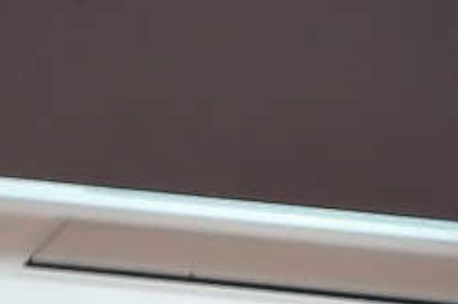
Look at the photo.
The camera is 26.5 cm above the table.
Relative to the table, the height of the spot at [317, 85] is 13.0 cm.
